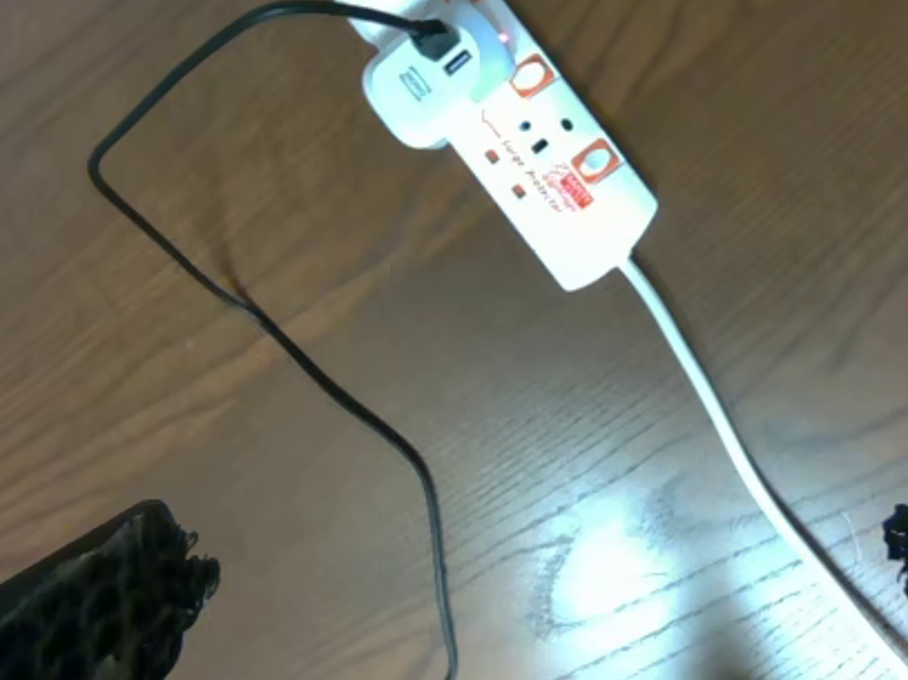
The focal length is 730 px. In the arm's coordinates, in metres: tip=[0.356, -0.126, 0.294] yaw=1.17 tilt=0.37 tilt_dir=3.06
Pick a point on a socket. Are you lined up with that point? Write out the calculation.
Socket: at (541, 152)
Going straight down, the gripper lands at: (596, 303)
Gap right in the image ≈ -0.028 m
Gap up in the image ≈ 0.079 m
Image right, in the arm's axes = (cos(yaw), sin(yaw)) = (cos(1.17), sin(1.17)) = (0.390, 0.921)
Image up, in the arm's axes = (-sin(yaw), cos(yaw)) = (-0.921, 0.390)
Move = gap right × image right + gap up × image up = -0.028 × (0.390, 0.921) + 0.079 × (-0.921, 0.390) = (-0.084, 0.005) m
Target = tip + move = (0.356, -0.126) + (-0.084, 0.005) = (0.272, -0.121) m
Distance to move = √((-0.084)² + 0.005²) = 0.084 m
Lined up (within 0.02 m)? 0.084 ≥ 0.02, so no
